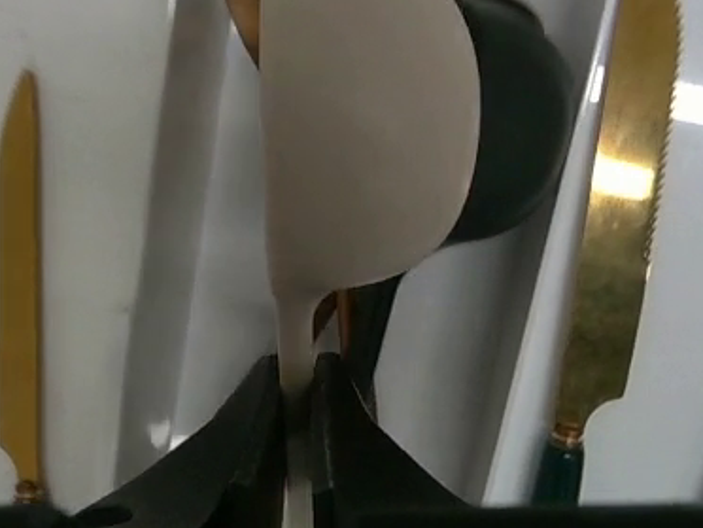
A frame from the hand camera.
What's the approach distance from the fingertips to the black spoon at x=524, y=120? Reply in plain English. The axial distance from the jaws to the black spoon at x=524, y=120 is 2.1 centimeters.
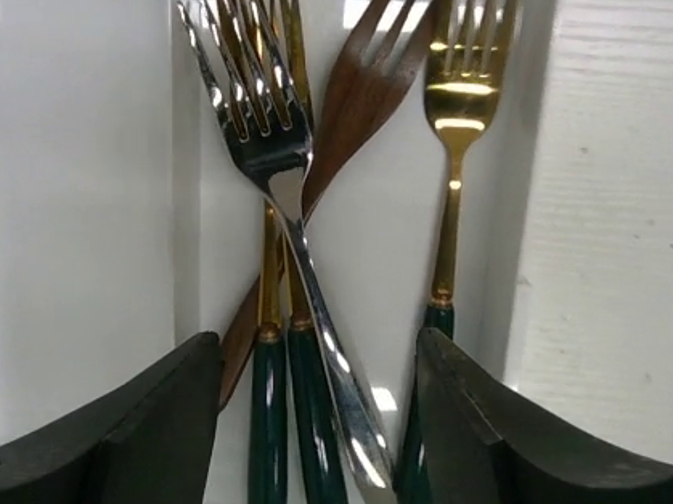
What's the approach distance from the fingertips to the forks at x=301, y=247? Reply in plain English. The axial distance from the jaws to the forks at x=301, y=247 is 5.5 centimeters.
